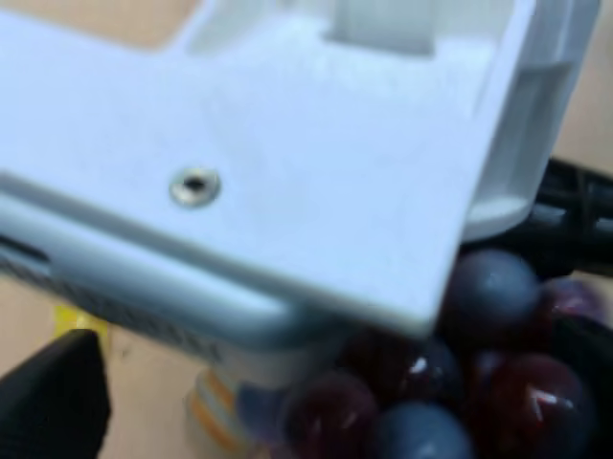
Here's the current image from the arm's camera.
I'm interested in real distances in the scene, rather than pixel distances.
**How far does pixel [67, 404] sit from pixel [589, 329]? Reply in plain English.**
Estimated: 9.4 cm.

**Distance between pixel [231, 446] and pixel [84, 367] please
Reply in plain English.**
They're about 28.6 cm apart.

**Of pixel [4, 328] and pixel [8, 420], which sits deeper in the scene? Reply in plain English.**
The more distant is pixel [4, 328].

**Compare the depth of pixel [231, 446] and pixel [67, 404]; which is closer to the camera? Reply in plain English.**
Pixel [67, 404] is nearer.

